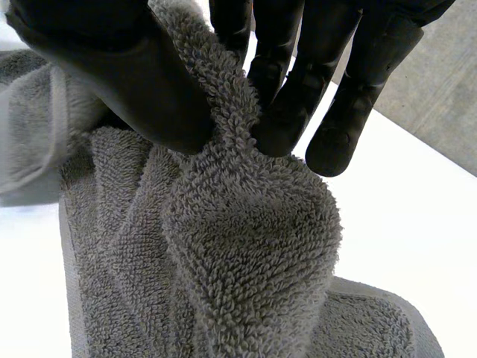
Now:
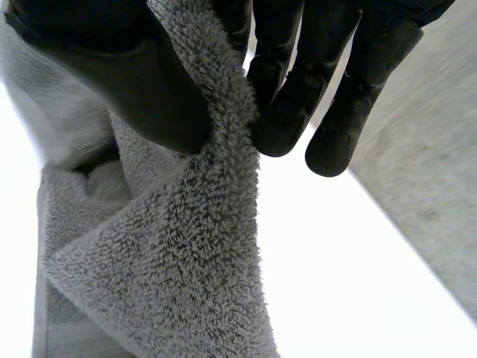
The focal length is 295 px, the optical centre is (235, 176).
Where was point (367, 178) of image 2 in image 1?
[451, 146]
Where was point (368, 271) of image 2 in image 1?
out of view
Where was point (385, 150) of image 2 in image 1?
[468, 107]
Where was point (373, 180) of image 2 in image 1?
[458, 146]
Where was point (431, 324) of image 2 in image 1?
out of view
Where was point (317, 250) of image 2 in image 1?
[433, 237]
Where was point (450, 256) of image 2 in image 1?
out of view
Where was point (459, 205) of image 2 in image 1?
out of view
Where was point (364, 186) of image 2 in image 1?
[448, 157]
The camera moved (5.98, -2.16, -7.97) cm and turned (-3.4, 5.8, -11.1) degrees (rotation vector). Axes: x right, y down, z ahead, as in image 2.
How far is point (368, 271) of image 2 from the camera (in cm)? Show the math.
Same point in image 1: out of view, so can't triangulate
Depth by eye ≈ 49.3 cm
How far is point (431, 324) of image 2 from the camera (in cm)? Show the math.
Same point in image 1: out of view, so can't triangulate
Depth by eye ≈ 50.0 cm
